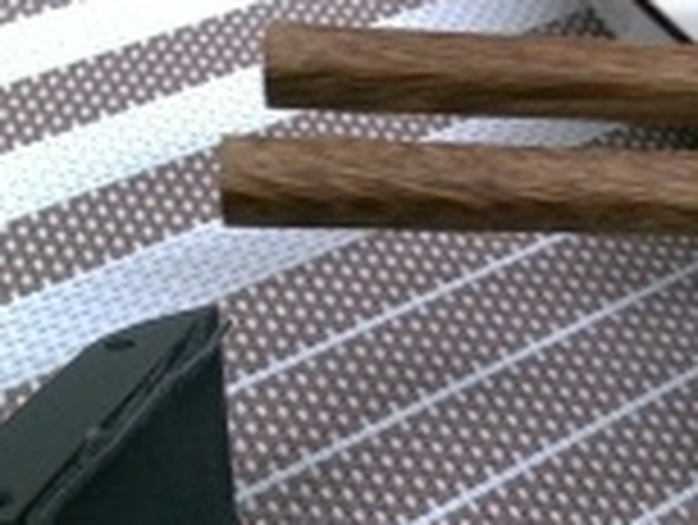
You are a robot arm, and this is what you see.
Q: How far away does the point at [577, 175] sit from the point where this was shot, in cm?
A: The depth is 8.6 centimetres.
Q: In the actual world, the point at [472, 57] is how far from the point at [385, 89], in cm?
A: 0.8 centimetres or so.
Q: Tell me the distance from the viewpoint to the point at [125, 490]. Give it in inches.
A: Estimated at 3.0 inches.
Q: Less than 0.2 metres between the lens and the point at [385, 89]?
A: Yes.
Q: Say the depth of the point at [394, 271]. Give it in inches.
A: Looks like 5.2 inches.
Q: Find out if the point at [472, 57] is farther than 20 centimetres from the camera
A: No.
